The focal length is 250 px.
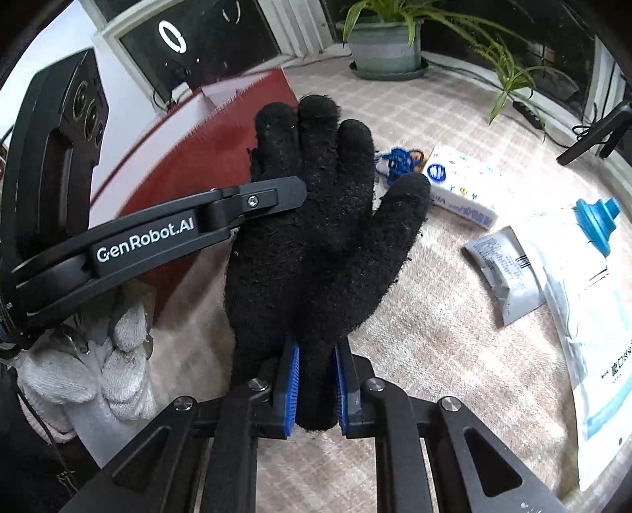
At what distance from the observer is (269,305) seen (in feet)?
0.416

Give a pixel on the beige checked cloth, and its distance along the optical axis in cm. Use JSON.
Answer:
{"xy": [435, 316], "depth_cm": 15.2}

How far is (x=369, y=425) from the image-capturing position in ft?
0.199

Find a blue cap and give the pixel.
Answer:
(597, 224)

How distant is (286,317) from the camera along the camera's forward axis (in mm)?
124

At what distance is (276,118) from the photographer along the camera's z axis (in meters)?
0.135

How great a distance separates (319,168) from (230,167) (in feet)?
0.423

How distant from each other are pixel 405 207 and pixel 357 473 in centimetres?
16.6

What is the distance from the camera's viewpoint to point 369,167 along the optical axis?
5.88 inches

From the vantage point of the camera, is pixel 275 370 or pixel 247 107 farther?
pixel 247 107

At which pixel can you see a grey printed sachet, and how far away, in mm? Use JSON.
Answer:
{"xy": [506, 272], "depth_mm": 139}

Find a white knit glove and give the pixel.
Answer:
(97, 367)

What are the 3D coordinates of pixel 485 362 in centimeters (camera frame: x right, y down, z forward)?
(11.5, 6.9, 12.5)

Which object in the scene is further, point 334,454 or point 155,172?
point 155,172

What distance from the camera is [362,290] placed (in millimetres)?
112

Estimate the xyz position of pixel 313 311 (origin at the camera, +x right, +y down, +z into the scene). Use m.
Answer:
(-0.001, 0.027, 0.117)

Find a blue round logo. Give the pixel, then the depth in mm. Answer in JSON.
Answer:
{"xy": [436, 172], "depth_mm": 174}

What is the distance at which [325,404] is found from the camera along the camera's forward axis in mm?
101

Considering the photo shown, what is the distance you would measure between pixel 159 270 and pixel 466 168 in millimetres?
293

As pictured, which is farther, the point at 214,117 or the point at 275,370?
the point at 214,117

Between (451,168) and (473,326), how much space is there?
12.4 cm

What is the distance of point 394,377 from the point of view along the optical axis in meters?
0.140
